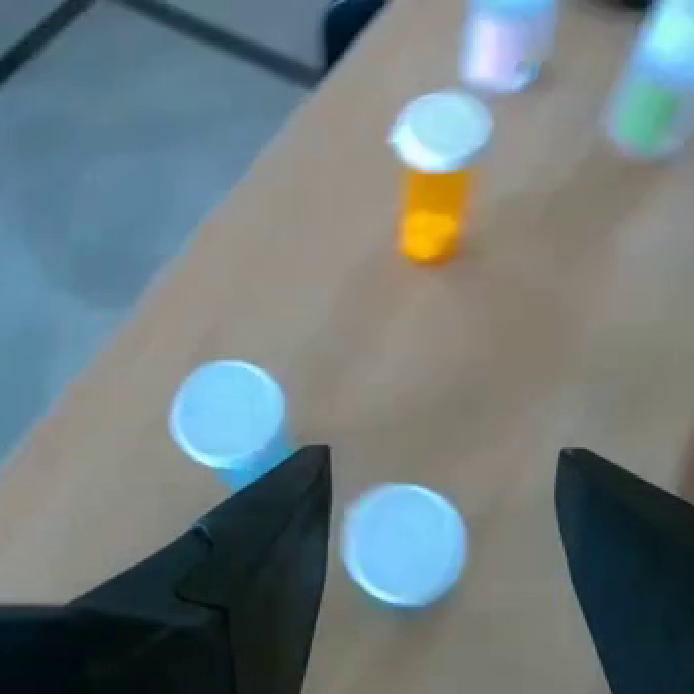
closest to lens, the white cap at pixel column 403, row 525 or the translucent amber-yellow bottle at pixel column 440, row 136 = white cap
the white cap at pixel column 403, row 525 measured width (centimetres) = 2.8
